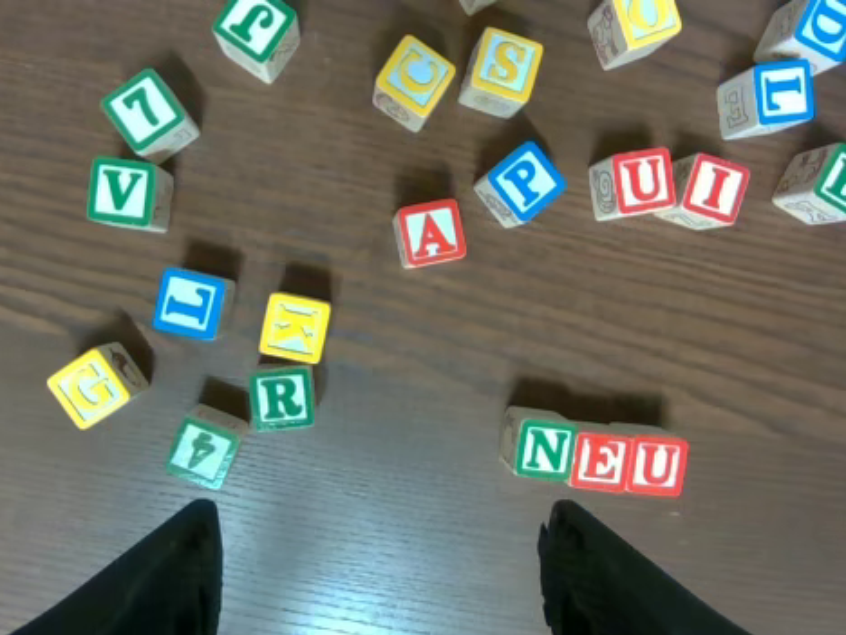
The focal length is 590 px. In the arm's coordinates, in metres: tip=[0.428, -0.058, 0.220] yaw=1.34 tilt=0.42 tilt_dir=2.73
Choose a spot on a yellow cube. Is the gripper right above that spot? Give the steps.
Yellow cube: at (297, 315)
Where the gripper would land: (340, 370)
Offset right in the picture ≈ -0.023 m
Offset up in the picture ≈ 0.031 m
Picture right, in the arm's axes = (cos(yaw), sin(yaw)) = (cos(1.34), sin(1.34)) = (0.229, 0.973)
Picture up, in the arm's axes = (-sin(yaw), cos(yaw)) = (-0.973, 0.229)
Move = offset right · picture right + offset up · picture up = -0.023 · (0.229, 0.973) + 0.031 · (-0.973, 0.229) = (-0.035, -0.015) m
Goal = tip + move = (0.428, -0.058) + (-0.035, -0.015) = (0.393, -0.073) m
Length of the move = √((-0.035)² + (-0.015)²) = 0.038 m
Lined up (within 0.02 m)? 0.038 ≥ 0.02, so no
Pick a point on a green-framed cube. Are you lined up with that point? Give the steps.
Green-framed cube: at (145, 111)
Where the gripper would land: (340, 370)
Offset right in the picture ≈ -0.094 m
Offset up in the picture ≈ 0.126 m
Picture right, in the arm's axes = (cos(yaw), sin(yaw)) = (cos(1.34), sin(1.34)) = (0.229, 0.973)
Picture up, in the arm's axes = (-sin(yaw), cos(yaw)) = (-0.973, 0.229)
Move = offset right · picture right + offset up · picture up = -0.094 · (0.229, 0.973) + 0.126 · (-0.973, 0.229) = (-0.144, -0.063) m
Goal = tip + move = (0.428, -0.058) + (-0.144, -0.063) = (0.284, -0.121) m
Length of the move = √((-0.144)² + (-0.063)²) = 0.157 m
Lined up (within 0.02 m)? 0.157 ≥ 0.02, so no
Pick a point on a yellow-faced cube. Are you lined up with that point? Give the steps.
Yellow-faced cube: at (507, 55)
Where the gripper would land: (340, 370)
Offset right in the picture ≈ 0.078 m
Offset up in the picture ≈ 0.158 m
Picture right, in the arm's axes = (cos(yaw), sin(yaw)) = (cos(1.34), sin(1.34)) = (0.229, 0.973)
Picture up, in the arm's axes = (-sin(yaw), cos(yaw)) = (-0.973, 0.229)
Move = offset right · picture right + offset up · picture up = 0.078 · (0.229, 0.973) + 0.158 · (-0.973, 0.229) = (-0.136, 0.112) m
Goal = tip + move = (0.428, -0.058) + (-0.136, 0.112) = (0.292, 0.054) m
Length of the move = √((-0.136)² + 0.112²) = 0.176 m
Lined up (within 0.02 m)? 0.176 ≥ 0.02, so no
